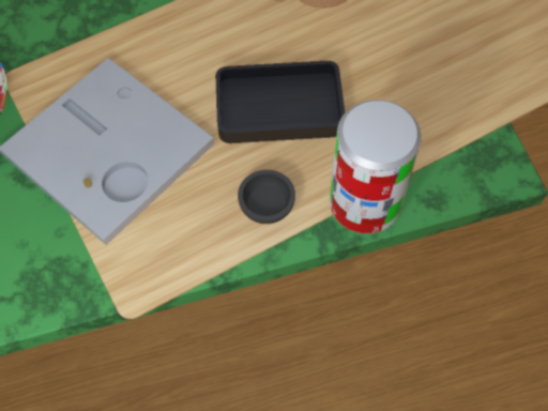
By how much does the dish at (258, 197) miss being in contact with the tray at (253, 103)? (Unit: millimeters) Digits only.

43

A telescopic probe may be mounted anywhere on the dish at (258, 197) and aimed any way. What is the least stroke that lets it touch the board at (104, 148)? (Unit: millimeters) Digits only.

56

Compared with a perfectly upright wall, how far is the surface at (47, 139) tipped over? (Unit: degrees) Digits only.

90

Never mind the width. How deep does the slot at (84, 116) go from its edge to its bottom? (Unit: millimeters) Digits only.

6

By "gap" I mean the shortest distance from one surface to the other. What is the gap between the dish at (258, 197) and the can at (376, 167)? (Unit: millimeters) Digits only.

31

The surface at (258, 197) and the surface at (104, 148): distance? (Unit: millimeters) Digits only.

155

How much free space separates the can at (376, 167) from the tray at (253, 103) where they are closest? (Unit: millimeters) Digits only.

44

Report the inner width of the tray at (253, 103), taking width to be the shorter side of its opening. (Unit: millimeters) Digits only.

70

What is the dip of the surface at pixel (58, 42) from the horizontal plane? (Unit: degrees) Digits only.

1

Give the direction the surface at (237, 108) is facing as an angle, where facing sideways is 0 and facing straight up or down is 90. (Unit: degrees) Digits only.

90

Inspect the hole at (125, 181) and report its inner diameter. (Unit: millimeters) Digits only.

43

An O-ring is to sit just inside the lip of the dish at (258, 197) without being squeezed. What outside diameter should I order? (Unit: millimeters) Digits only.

43

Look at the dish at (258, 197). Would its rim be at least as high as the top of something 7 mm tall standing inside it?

yes

